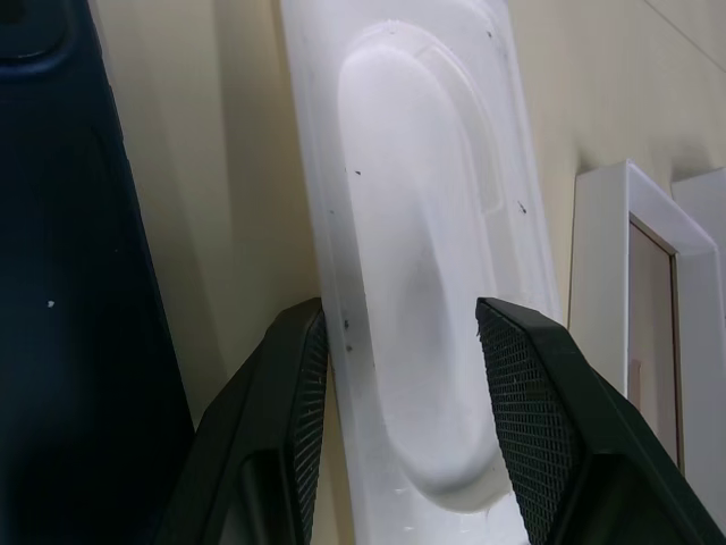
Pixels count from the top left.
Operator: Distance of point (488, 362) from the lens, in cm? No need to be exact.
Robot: 10 cm.
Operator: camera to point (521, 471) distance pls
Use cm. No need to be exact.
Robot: 8 cm.
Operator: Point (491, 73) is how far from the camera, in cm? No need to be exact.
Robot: 15 cm.
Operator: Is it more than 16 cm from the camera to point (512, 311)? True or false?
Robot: False.
